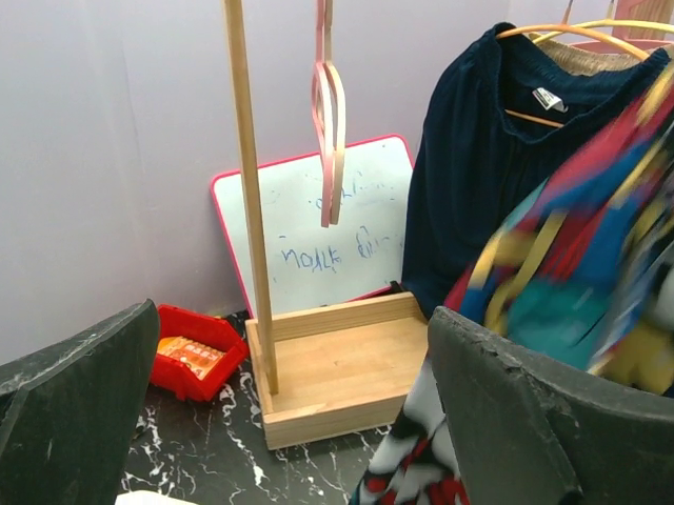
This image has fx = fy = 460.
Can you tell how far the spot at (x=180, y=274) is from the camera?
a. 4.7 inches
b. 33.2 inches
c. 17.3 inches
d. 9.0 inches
b
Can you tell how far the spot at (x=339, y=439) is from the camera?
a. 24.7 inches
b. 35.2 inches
a
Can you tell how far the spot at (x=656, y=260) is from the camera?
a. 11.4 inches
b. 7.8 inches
b
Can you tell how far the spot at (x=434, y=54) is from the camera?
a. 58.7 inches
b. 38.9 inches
b
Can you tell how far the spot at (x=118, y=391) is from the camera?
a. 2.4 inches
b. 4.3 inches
b
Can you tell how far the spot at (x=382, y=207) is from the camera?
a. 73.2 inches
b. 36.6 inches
b
